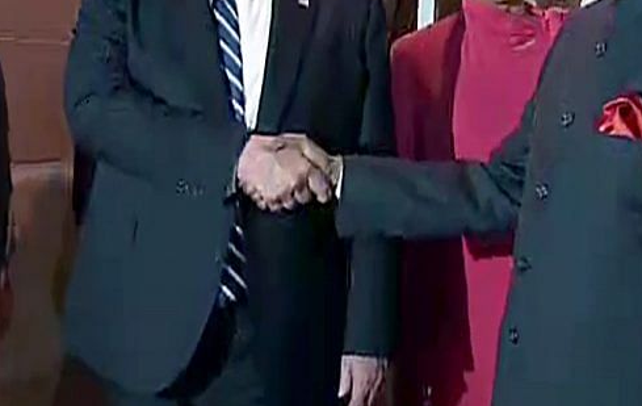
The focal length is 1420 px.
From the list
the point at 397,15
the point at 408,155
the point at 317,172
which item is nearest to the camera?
the point at 317,172

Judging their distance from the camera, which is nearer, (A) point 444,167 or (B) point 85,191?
(A) point 444,167

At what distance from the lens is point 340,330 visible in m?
2.03

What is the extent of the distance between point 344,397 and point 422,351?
0.73ft

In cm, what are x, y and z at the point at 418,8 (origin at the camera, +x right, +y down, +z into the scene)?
(26, -52, 386)

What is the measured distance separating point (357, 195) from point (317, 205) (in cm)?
8

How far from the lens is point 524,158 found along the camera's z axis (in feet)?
6.34

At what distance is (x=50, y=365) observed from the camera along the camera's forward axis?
4417 mm

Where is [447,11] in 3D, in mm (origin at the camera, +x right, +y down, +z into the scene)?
(275, -420, 3149)

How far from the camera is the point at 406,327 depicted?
221cm

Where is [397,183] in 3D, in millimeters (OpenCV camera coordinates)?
(101, -26, 1906)

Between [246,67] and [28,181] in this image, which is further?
[28,181]

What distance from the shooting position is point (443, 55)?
2210mm

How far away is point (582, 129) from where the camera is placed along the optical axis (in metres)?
1.51

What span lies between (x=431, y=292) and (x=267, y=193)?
470 mm

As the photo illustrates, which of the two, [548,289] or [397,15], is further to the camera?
[397,15]

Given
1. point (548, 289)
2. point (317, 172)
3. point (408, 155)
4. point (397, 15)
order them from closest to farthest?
1. point (548, 289)
2. point (317, 172)
3. point (408, 155)
4. point (397, 15)

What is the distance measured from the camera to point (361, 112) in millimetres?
2033

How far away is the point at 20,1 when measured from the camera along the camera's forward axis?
13.9 ft

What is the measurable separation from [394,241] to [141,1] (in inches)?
19.3

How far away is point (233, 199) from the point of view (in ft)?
6.11

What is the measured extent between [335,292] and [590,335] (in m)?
0.59

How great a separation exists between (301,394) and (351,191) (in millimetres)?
298
